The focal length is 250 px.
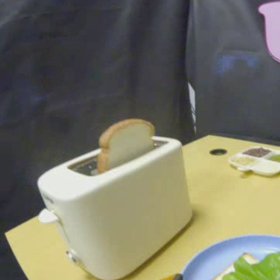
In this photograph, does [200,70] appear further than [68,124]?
Yes

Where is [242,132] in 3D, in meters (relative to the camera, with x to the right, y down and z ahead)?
(0.420, -0.041, 0.993)

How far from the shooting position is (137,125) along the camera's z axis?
13.97 inches

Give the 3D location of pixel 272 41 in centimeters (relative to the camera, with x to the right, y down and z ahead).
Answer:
(44.9, -45.8, 81.5)

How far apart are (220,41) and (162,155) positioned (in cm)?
85.1

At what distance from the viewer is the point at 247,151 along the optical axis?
698 millimetres

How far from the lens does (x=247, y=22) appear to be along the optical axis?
87.9 cm

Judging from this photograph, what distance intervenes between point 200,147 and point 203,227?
0.448 m

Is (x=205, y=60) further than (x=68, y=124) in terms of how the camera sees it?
Yes

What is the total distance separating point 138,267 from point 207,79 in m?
0.930

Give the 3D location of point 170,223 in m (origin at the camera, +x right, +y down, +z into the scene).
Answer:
(0.044, 0.154, 0.391)

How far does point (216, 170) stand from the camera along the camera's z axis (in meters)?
0.633

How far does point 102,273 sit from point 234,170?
0.446 meters

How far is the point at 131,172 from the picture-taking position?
1.078 feet

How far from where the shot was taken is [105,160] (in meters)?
0.325

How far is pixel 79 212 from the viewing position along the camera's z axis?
0.935 ft

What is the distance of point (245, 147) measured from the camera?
0.781 m

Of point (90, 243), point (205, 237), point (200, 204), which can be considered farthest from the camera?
point (200, 204)

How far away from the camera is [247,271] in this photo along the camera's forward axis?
0.249 metres

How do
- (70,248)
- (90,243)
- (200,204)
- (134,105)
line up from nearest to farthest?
(90,243) < (70,248) < (200,204) < (134,105)

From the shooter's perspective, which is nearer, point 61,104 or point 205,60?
point 61,104

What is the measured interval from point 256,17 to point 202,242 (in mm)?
957

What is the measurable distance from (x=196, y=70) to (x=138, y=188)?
899 mm
